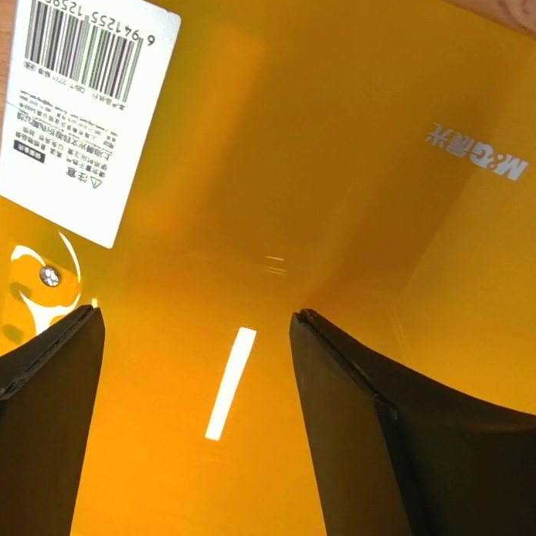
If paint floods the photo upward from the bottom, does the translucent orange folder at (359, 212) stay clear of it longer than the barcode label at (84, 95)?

no

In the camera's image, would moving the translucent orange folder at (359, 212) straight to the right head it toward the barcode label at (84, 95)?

no

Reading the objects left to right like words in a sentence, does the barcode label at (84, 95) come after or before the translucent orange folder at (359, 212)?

before

